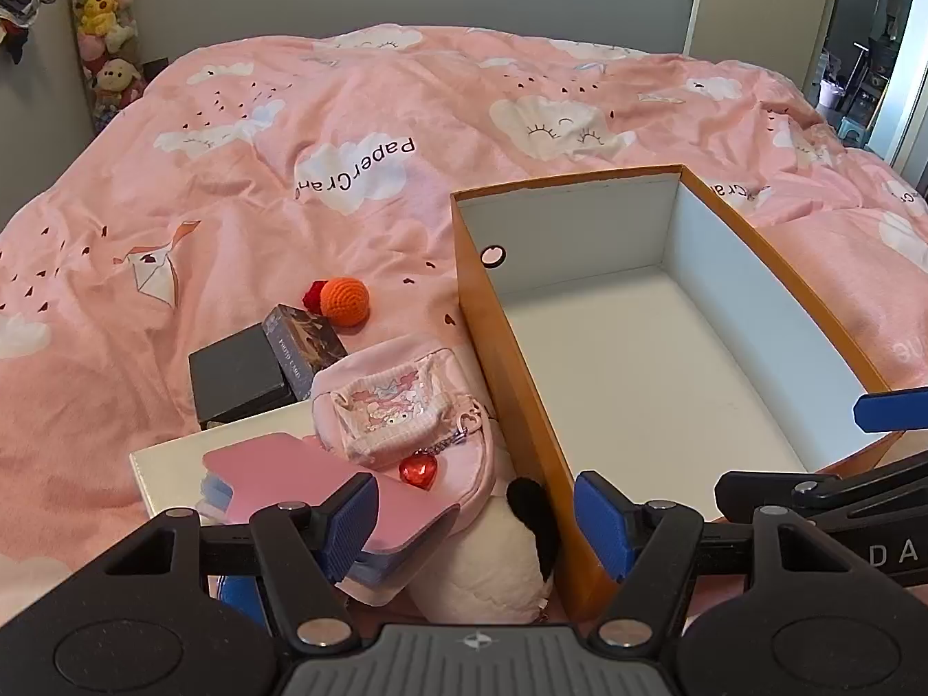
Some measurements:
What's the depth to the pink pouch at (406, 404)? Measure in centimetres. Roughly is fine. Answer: Around 26 centimetres.
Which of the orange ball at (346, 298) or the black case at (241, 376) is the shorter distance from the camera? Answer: The black case, I think.
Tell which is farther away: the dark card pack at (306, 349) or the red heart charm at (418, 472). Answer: The dark card pack lies farther out.
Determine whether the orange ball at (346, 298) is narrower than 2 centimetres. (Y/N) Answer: N
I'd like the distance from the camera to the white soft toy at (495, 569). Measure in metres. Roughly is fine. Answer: Its depth is about 0.23 metres.
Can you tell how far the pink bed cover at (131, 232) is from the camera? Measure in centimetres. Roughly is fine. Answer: Estimated at 45 centimetres.
